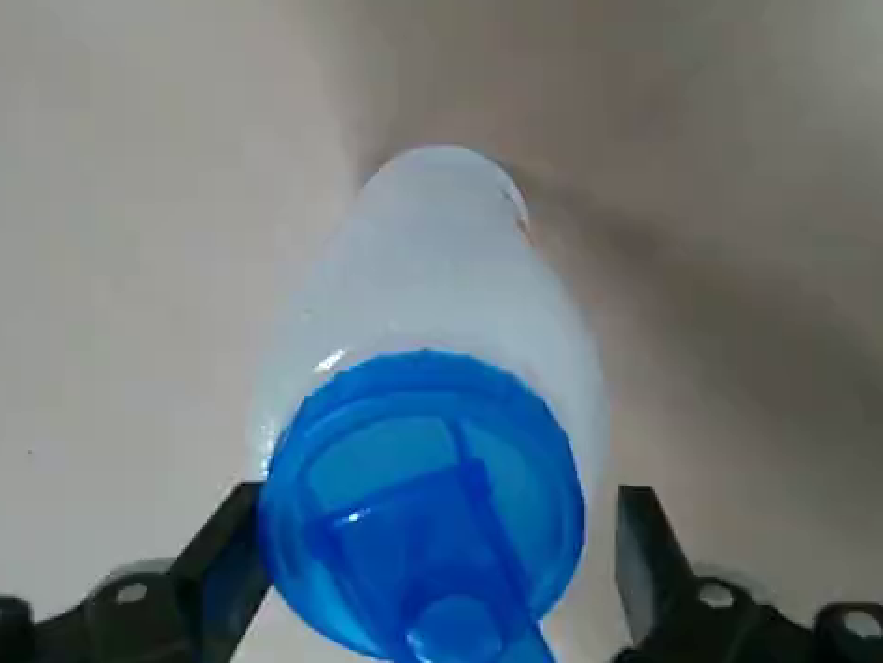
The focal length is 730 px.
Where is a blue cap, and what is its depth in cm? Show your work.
Position in the image: (422, 499)
Edge pixels: (261, 493), (577, 559)
Size in the image = √((577 − 261)² + (559 − 493)²) = 323 px
Actual size ≈ 5.9 cm
Distance from the camera = focal length × actual size ÷ size in the image = 730 × 5.9 ÷ 323 = 13.3 cm
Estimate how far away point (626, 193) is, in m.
0.366
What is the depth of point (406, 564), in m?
0.125
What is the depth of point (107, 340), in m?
0.377
